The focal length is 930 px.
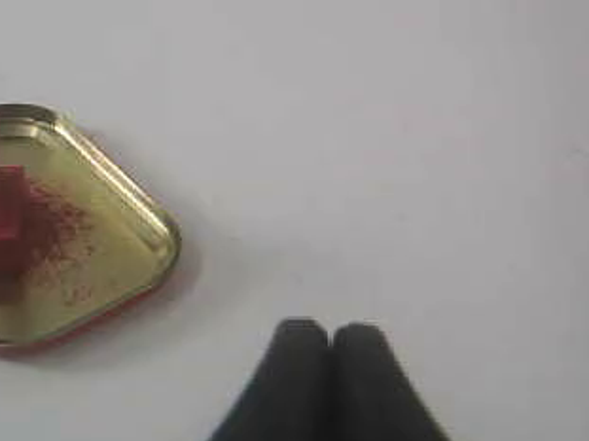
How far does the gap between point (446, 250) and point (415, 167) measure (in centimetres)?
5.5

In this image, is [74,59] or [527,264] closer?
[527,264]

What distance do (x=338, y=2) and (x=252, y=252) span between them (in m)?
0.21

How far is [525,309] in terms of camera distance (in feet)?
1.18

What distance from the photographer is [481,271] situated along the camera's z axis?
373mm

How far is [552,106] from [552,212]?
3.24 inches

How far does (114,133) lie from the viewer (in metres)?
0.44

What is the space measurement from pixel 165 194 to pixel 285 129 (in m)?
0.07

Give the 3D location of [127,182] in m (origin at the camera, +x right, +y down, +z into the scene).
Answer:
(-0.071, -0.016, 0.401)

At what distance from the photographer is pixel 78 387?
32.8cm

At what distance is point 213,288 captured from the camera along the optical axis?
1.191 ft

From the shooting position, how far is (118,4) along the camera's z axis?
52.7 centimetres

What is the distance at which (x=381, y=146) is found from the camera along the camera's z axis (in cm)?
43.4

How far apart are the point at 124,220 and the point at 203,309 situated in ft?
0.19

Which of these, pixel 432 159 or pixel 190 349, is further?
pixel 432 159

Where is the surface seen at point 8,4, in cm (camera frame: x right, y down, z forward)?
(-15.9, -12.1, 52.1)

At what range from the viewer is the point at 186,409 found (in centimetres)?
32.2

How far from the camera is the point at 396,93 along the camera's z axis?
466mm

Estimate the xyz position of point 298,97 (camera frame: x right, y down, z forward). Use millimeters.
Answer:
(2, -61, 462)

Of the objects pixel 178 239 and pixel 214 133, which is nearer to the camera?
pixel 178 239

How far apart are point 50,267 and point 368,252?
12.4 centimetres
